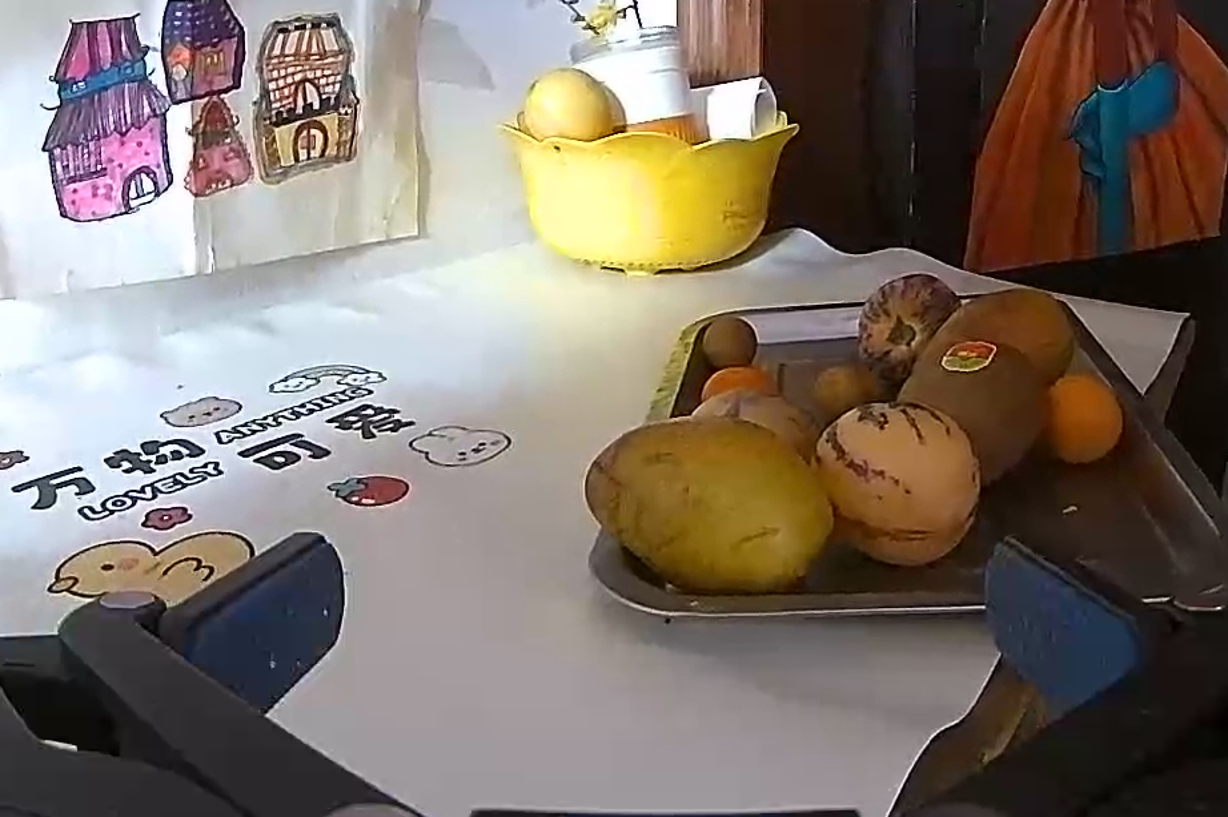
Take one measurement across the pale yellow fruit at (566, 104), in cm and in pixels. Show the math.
Physical size ≈ 6.6 cm
Opposite edges: (524, 104), (619, 104)
Size in the image = 619 − 524 = 95 px
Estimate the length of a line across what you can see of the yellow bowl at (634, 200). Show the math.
Physical size ≈ 18.1 cm
Opposite edges: (526, 200), (771, 193)
Size in the image = √((771 − 526)² + (200 − 193)²) = 245 px
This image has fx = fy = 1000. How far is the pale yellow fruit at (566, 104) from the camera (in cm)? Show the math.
Distance from the camera = focal length × physical size / size in the image = 1000 × 6.6 / 95 = 69.5 cm
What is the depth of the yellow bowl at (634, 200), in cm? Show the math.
Distance from the camera = focal length × physical size / size in the image = 1000 × 18.1 / 245 = 73.9 cm
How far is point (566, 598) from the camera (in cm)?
29.7
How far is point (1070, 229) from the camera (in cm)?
119.9
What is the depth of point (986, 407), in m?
0.347
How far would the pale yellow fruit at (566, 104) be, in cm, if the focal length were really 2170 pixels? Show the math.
Distance from the camera = focal length × physical size / size in the image = 2170 × 6.6 / 95 = 150.8 cm
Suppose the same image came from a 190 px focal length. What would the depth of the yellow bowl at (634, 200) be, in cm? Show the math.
Distance from the camera = focal length × physical size / size in the image = 190 × 18.1 / 245 = 14.0 cm
